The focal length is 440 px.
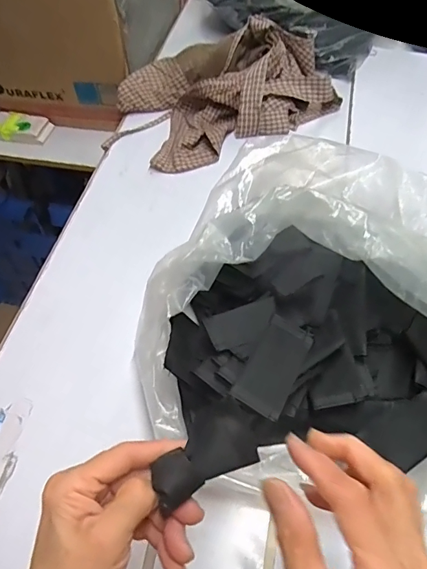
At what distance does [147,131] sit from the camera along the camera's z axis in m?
0.74

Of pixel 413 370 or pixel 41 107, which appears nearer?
pixel 413 370

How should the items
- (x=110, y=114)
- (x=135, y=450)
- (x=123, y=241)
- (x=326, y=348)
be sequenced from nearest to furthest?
(x=135, y=450), (x=326, y=348), (x=123, y=241), (x=110, y=114)

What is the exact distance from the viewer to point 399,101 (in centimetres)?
75.3

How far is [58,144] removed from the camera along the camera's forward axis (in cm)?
86.2

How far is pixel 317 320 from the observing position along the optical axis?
0.47 meters

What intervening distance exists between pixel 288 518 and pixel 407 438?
235 millimetres

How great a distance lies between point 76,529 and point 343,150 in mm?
467

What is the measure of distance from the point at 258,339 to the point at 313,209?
0.15 m

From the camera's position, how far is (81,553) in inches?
8.95

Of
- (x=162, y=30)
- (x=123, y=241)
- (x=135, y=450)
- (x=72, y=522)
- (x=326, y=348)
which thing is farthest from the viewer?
(x=162, y=30)

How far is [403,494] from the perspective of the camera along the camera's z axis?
22.2 cm

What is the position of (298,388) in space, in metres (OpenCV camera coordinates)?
(0.081, 0.098, 0.415)

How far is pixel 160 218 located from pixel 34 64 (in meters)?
0.40

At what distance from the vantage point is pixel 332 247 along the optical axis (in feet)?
1.48

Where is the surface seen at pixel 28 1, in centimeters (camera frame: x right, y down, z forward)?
(-29.0, -44.3, 68.5)

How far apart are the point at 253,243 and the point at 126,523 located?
290 millimetres

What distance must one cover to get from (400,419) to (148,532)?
266mm

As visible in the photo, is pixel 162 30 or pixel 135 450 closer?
pixel 135 450

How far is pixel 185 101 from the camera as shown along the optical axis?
0.76 meters

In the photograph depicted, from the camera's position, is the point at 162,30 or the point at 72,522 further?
the point at 162,30

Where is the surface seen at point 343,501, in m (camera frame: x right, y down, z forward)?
(0.063, 0.105, 0.212)

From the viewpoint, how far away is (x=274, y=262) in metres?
0.51
